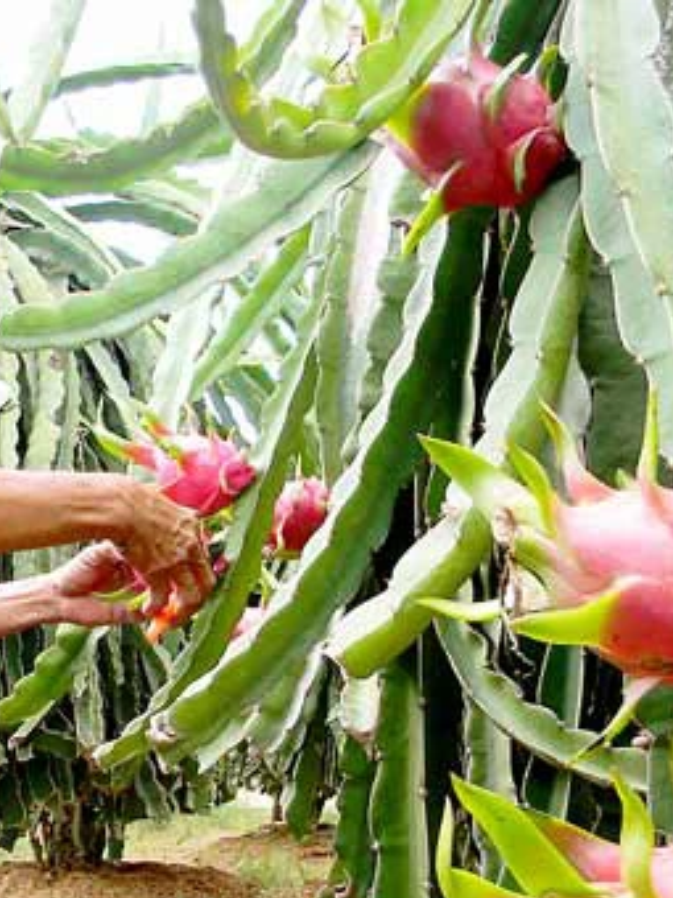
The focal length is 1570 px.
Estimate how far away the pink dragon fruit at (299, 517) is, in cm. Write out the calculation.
Endpoints: (310, 477), (290, 557)
Real span: about 6.5 cm
Span in pixels = sqrt((310 - 290)^2 + (557 - 477)^2) = 82 px
Depth = focal length * real span / span in pixels = 1570 * 6.5 / 82 = 124.5 cm
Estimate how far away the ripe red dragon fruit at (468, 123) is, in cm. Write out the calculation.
Endpoints: (391, 132), (562, 132)
Real span: about 9.7 cm
Span in pixels = 562 - 391 = 171 px
Depth = focal length * real span / span in pixels = 1570 * 9.7 / 171 = 89.1 cm
